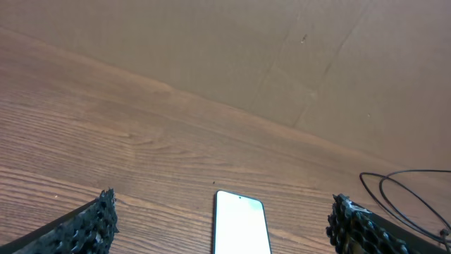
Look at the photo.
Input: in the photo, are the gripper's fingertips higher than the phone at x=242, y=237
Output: Yes
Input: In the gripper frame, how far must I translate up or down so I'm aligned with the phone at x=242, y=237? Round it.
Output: Down 18 centimetres
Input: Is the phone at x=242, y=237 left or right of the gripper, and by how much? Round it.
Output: Right 2 centimetres
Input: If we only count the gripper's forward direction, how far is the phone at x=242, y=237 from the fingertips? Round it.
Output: Around 13 centimetres
